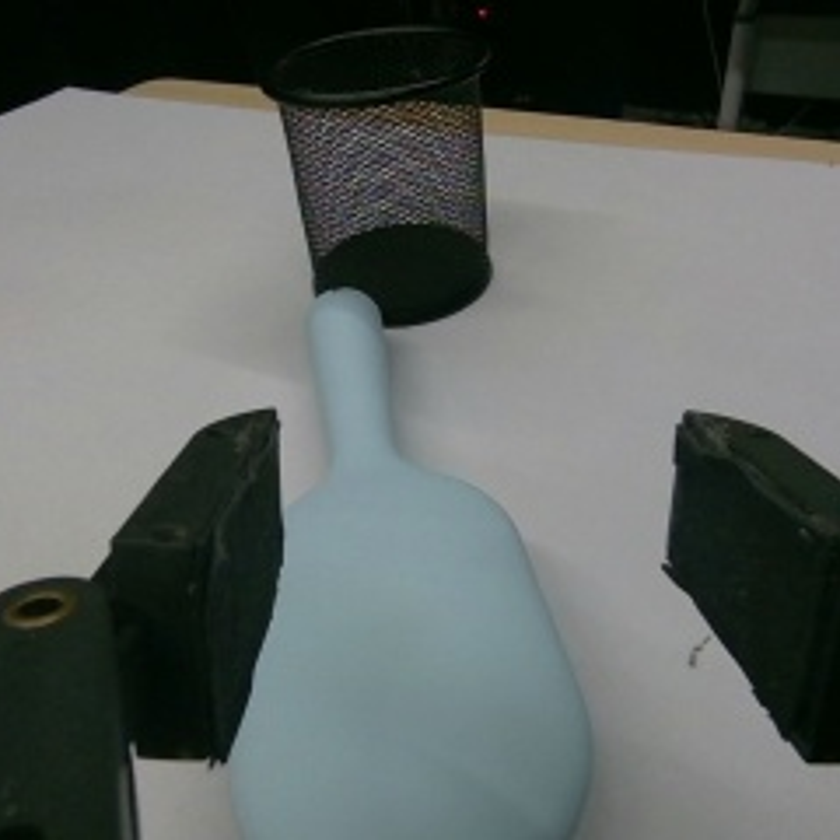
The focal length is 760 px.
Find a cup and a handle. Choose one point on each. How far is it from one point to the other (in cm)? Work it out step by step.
Cup: pixel (365, 134), depth ≈ 27.1 cm
Handle: pixel (348, 344), depth ≈ 26.7 cm
Gap across the image ≈ 7.6 cm
Depth gap = 27.1 - 26.7 = 0.4 cm
Straight-line distance = √(gap across the image² + depth gap²) = √(7.6² + 0.4²) = 7.6 cm
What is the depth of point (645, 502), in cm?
23.9
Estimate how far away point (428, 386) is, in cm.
29.4
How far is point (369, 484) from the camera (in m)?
0.202
